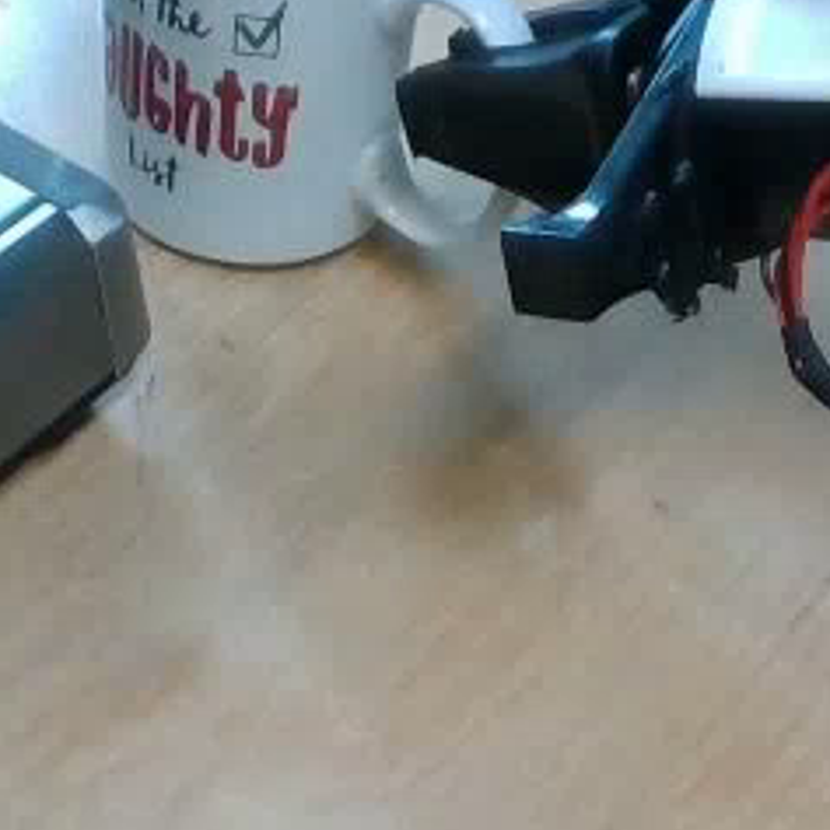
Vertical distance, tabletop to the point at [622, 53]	113 mm
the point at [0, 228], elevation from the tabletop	58 mm
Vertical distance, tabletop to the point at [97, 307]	36 mm
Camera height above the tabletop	359 mm
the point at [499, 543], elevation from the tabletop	0 mm
